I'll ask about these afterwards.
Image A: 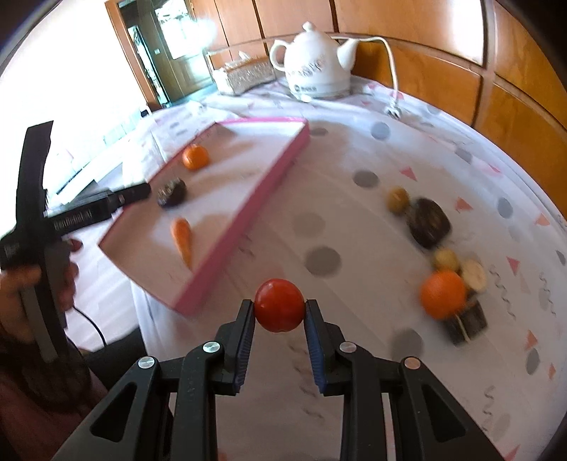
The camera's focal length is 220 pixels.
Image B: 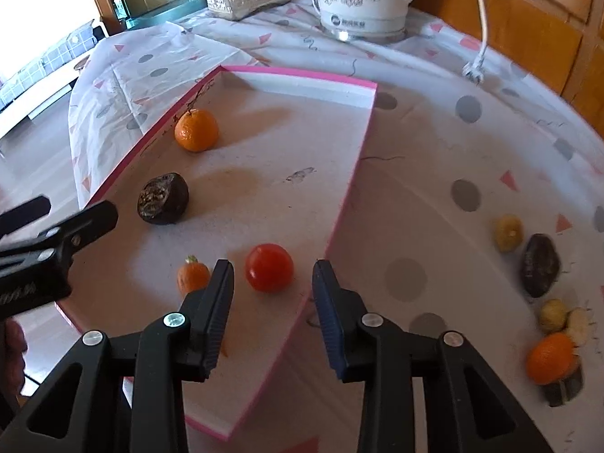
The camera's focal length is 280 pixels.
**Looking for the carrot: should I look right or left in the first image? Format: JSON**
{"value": "left"}

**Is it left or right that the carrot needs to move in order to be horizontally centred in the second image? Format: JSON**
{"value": "right"}

